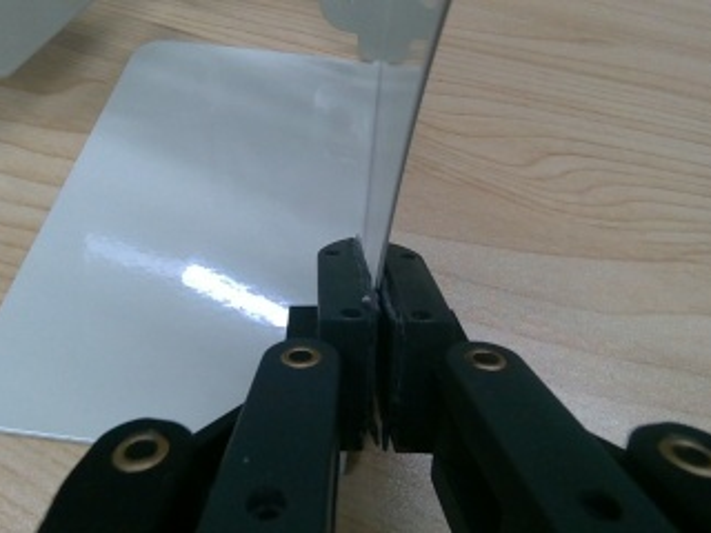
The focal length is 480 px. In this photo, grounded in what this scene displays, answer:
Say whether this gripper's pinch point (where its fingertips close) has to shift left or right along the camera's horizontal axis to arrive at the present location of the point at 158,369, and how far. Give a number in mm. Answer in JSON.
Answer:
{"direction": "left", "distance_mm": 46}

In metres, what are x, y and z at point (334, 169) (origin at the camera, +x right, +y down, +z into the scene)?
(-0.006, -0.029, 0.143)

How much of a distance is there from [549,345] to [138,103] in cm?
14.2

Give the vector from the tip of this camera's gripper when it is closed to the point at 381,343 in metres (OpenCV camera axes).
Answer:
(0.003, 0.005, -0.028)

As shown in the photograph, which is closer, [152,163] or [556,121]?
[152,163]

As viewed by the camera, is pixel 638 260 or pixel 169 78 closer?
pixel 638 260

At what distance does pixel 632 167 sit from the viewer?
155mm

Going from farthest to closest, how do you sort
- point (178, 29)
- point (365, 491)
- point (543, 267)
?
1. point (178, 29)
2. point (543, 267)
3. point (365, 491)

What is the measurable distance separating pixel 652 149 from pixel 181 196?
148 mm

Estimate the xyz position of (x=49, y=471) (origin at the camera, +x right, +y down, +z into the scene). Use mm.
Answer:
(-63, 42, 94)

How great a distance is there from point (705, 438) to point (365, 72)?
0.14 meters

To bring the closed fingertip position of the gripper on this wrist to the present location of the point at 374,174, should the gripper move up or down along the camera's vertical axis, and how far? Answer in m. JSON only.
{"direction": "up", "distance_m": 0.035}

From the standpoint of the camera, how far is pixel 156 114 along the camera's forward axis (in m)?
0.15

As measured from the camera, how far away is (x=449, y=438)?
0.236 feet

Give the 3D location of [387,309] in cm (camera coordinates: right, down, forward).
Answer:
(0.5, 0.7, 8.2)

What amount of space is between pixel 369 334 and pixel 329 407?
0.73 inches

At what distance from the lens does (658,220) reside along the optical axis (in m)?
0.14

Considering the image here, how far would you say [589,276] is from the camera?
13.1 centimetres

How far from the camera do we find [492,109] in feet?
0.54

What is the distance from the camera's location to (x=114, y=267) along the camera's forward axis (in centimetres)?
12.0

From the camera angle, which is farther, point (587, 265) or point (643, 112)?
point (643, 112)

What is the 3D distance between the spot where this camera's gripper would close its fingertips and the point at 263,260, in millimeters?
30

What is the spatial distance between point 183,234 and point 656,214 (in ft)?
0.44

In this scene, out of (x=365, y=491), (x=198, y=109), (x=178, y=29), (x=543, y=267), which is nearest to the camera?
(x=365, y=491)

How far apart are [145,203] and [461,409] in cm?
10.5

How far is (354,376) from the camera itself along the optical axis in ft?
0.25

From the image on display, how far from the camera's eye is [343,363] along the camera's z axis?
7.7 cm
